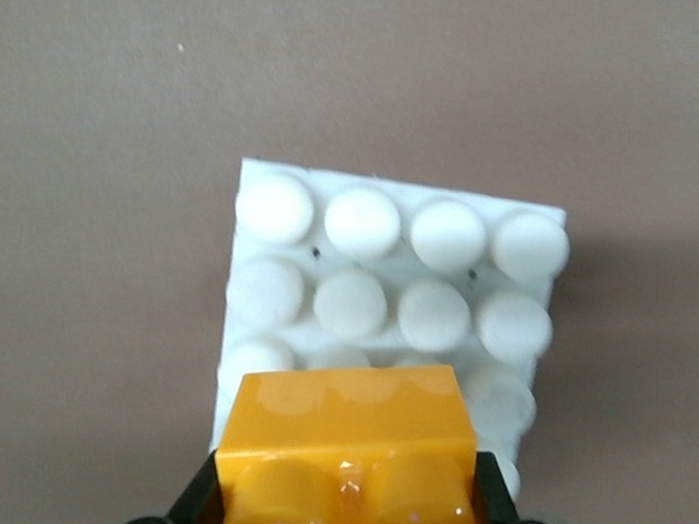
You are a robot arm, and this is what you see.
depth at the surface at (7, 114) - 21.4 cm
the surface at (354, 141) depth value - 21.5 cm
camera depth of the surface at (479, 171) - 21.6 cm
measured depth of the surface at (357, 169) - 21.7 cm
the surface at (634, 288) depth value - 22.4 cm
